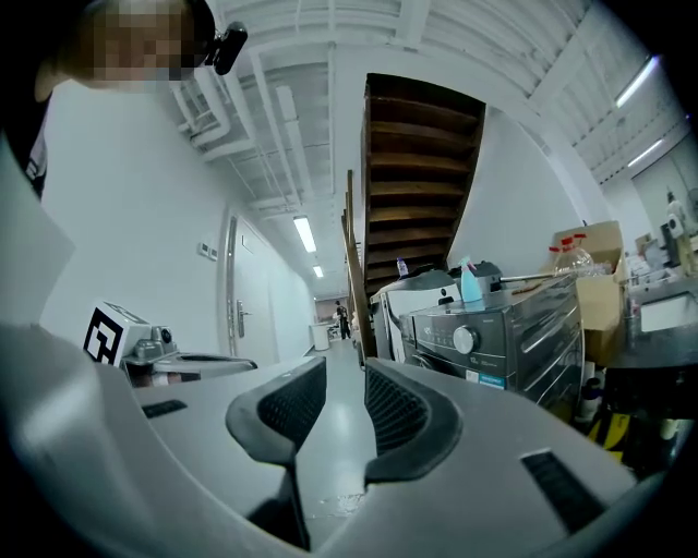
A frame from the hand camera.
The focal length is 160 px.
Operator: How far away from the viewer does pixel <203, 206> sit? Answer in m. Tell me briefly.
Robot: 1.0m.
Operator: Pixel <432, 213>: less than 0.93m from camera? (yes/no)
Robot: No
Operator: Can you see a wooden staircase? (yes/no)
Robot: Yes
